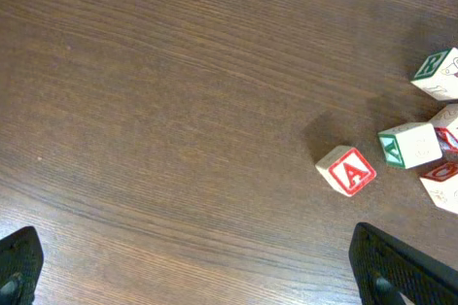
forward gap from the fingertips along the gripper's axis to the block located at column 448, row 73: 0.174 m
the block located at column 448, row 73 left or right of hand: Right
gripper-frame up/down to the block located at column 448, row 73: Up 0.004 m
